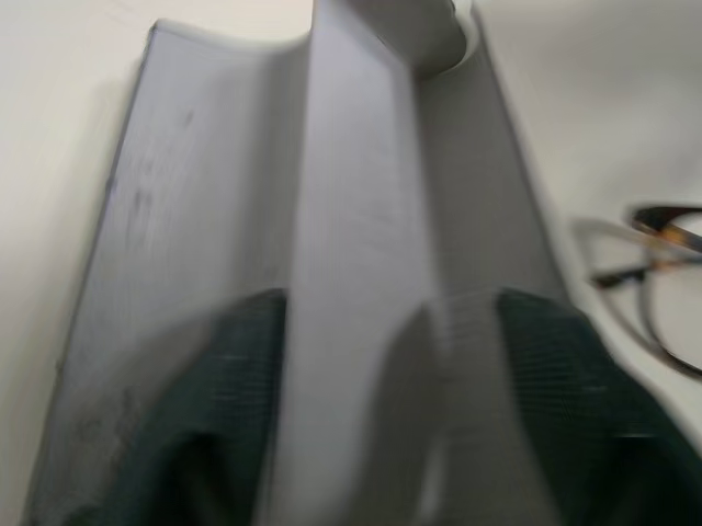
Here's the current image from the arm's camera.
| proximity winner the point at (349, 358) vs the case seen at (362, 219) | The point at (349, 358). |
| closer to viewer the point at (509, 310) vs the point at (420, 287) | The point at (509, 310). |
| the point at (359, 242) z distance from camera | 111 millimetres. |
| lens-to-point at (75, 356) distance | 99 millimetres. |
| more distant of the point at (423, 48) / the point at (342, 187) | The point at (423, 48). |
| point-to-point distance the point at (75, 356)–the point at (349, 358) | 63 millimetres. |
